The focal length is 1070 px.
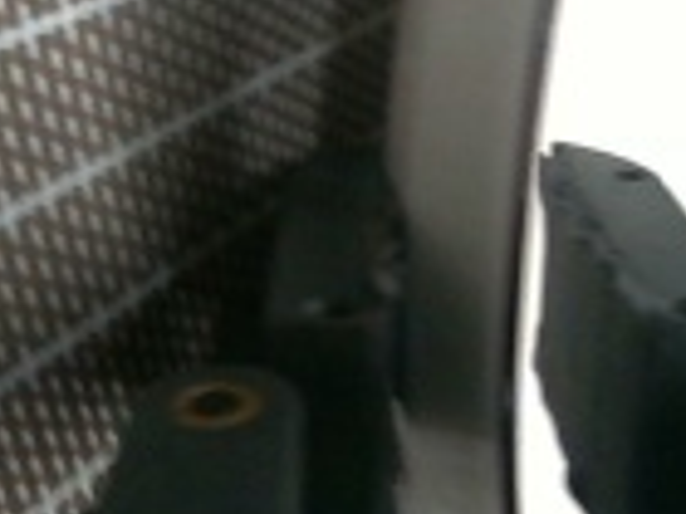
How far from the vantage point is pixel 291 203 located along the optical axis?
0.09 metres

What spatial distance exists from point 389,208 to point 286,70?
0.080ft

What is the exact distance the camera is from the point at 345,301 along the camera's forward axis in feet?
0.24

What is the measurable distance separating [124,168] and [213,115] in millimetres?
11

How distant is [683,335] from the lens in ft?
0.24

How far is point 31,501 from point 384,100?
0.06 metres

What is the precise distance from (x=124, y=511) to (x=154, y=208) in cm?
3.8

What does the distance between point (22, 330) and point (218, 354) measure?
17 mm

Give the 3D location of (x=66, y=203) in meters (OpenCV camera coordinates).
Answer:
(-0.022, -0.004, 0.085)

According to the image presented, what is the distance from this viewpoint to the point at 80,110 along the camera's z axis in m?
0.08

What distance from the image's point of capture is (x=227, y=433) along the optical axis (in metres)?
0.07

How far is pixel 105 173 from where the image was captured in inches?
3.45

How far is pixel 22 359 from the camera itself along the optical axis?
0.09m

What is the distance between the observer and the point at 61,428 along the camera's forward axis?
90 millimetres

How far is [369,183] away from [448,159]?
0.01 metres

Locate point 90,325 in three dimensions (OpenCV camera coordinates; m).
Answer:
(-0.021, 0.006, 0.090)

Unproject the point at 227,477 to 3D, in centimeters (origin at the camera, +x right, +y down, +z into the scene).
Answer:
(-0.7, 1.3, 6.3)

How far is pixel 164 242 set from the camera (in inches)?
3.74
